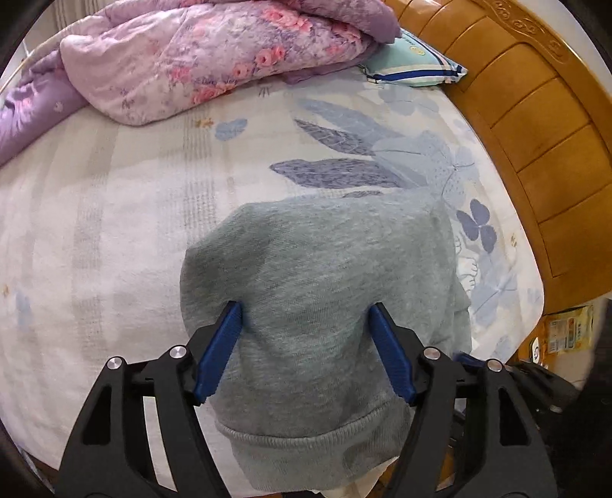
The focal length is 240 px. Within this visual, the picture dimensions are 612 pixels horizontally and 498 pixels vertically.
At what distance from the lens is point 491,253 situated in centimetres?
44.4

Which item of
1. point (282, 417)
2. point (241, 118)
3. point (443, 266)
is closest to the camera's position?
point (282, 417)

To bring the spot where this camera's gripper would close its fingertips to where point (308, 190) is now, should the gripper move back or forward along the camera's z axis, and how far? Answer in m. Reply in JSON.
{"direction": "forward", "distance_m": 0.257}

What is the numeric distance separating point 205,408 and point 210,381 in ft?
0.890

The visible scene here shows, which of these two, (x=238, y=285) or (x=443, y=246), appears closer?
(x=238, y=285)

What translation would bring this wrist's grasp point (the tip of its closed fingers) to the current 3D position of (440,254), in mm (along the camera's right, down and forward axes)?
(105, -29, 30)

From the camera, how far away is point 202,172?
0.356m

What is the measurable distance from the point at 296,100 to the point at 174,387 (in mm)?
551

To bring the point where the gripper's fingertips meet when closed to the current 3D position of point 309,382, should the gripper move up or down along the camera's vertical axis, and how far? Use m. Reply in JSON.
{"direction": "down", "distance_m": 0.030}

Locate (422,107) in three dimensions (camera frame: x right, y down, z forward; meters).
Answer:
(0.360, -0.430, 0.561)

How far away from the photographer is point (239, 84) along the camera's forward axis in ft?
1.335

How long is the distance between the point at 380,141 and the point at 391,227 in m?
0.424

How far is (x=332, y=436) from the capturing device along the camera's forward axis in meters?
0.098

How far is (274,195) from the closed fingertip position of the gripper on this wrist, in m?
0.271

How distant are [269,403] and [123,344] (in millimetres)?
293

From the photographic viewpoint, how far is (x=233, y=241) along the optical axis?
0.105 metres

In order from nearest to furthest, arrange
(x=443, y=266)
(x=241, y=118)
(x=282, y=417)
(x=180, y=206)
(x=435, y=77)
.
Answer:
(x=282, y=417)
(x=443, y=266)
(x=180, y=206)
(x=241, y=118)
(x=435, y=77)

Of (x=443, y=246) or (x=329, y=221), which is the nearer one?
(x=329, y=221)

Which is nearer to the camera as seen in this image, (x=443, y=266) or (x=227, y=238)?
(x=227, y=238)

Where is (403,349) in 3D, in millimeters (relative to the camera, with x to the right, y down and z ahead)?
(36, 38, 76)

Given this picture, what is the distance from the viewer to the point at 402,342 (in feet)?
0.264

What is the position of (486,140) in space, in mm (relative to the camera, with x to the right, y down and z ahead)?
(622, -367, 562)

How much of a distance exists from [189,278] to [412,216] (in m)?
0.142

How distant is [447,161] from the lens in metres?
0.503

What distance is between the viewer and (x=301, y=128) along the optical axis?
430 millimetres

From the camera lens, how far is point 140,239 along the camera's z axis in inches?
11.69

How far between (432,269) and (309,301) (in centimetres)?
10.0
